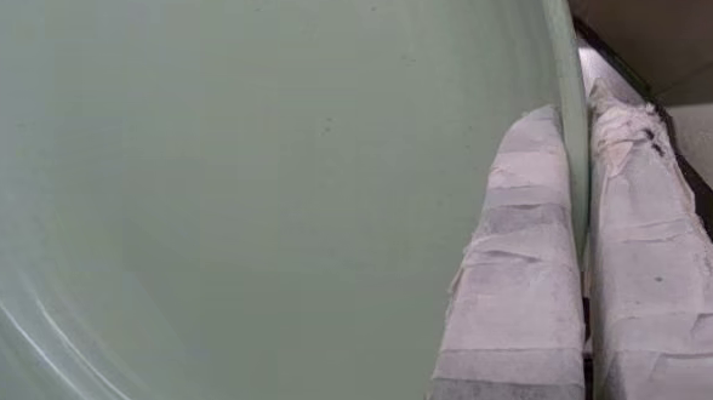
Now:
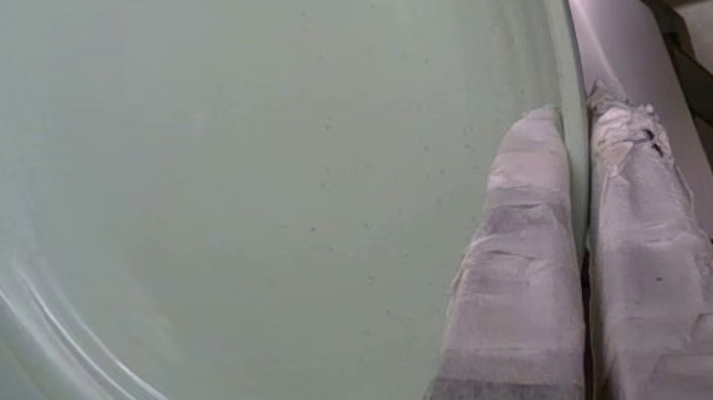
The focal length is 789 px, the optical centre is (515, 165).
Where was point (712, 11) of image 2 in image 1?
[691, 114]
